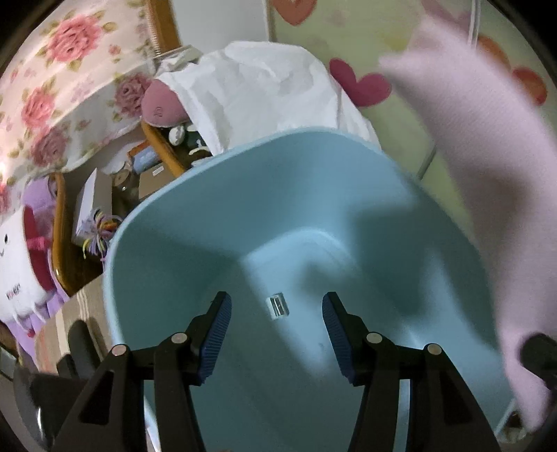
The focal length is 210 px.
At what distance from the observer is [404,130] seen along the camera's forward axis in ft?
1.542

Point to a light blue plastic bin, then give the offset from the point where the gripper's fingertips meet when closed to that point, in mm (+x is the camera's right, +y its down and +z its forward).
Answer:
(195, 216), offset (-72, -57, 55)

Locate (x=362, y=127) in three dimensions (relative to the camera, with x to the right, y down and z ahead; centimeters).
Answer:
(24.9, -32.3, 51.2)

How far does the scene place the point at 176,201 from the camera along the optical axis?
0.162m

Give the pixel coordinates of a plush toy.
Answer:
(21, 264)

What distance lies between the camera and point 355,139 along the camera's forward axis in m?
0.171

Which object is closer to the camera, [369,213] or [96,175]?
[369,213]

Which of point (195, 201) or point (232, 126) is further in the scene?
point (232, 126)

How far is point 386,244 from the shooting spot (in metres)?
0.208

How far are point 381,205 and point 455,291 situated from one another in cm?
11.3

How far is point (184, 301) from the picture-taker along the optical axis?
0.208m

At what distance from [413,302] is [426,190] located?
0.442 ft

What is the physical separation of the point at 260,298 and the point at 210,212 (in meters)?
0.121

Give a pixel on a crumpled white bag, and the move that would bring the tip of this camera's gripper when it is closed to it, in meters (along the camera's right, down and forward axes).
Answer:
[265,90], offset (-0.025, -0.422, 0.325)

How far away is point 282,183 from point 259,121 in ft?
1.125

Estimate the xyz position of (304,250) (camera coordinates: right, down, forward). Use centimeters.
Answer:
(3.9, 1.3, 28.3)

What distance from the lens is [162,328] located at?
0.478ft

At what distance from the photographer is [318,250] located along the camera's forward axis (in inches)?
11.08

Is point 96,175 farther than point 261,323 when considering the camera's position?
Yes

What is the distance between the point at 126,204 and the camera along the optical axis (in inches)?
25.78
